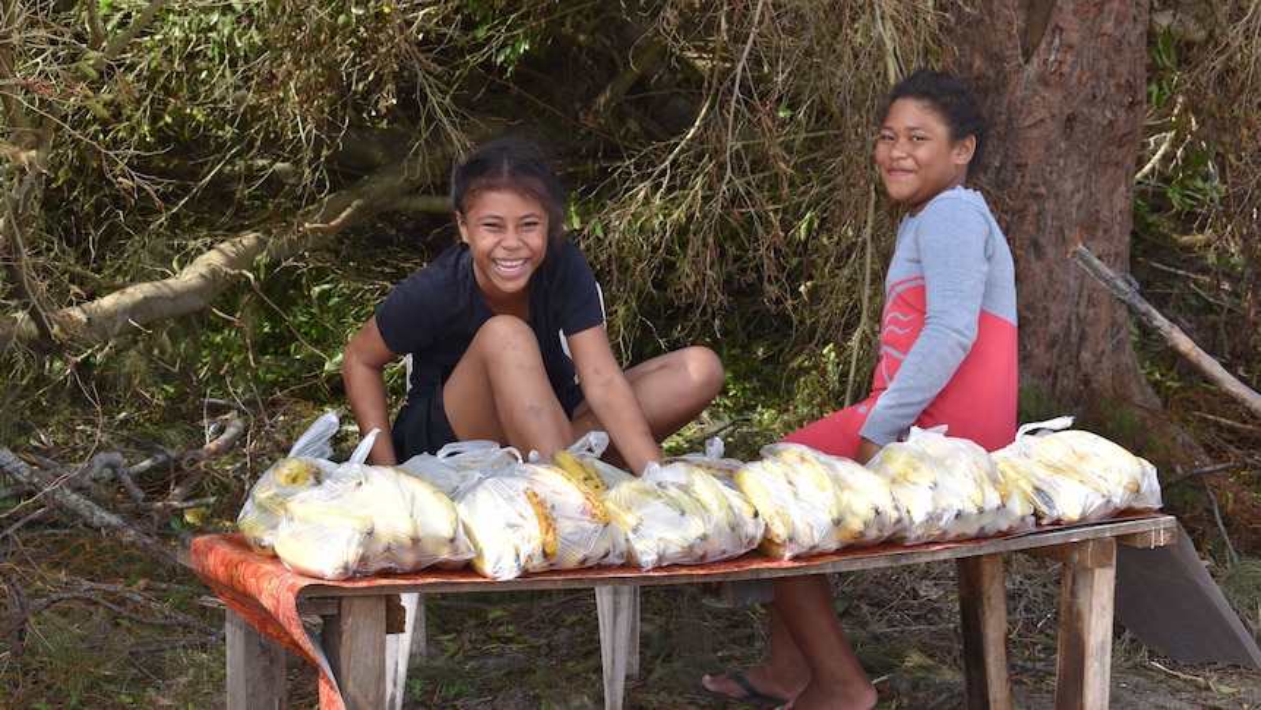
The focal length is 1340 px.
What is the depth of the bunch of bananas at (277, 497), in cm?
225.0
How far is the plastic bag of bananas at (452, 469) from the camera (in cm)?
250.8
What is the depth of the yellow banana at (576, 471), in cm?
236.4
